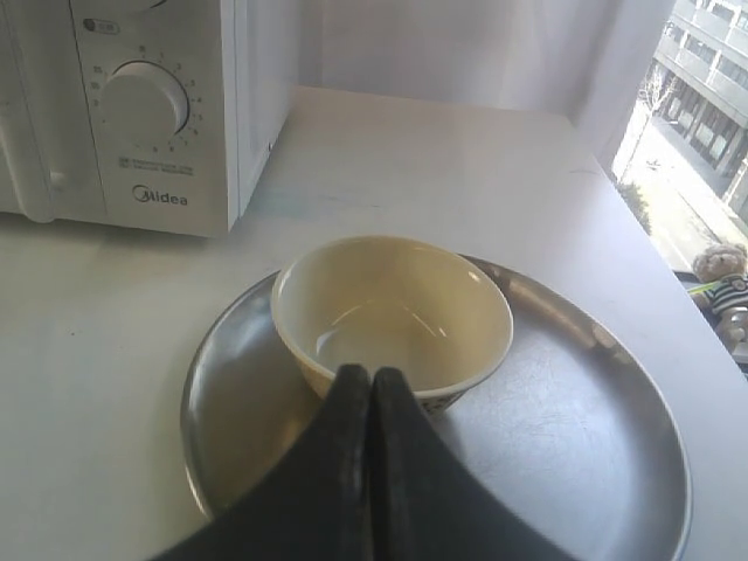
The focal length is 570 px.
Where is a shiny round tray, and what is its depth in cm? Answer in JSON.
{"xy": [572, 433], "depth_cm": 32.6}
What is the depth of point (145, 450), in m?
0.291
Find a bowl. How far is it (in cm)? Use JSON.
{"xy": [393, 307], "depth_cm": 37.5}
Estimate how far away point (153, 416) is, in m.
0.307
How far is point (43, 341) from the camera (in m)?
0.340
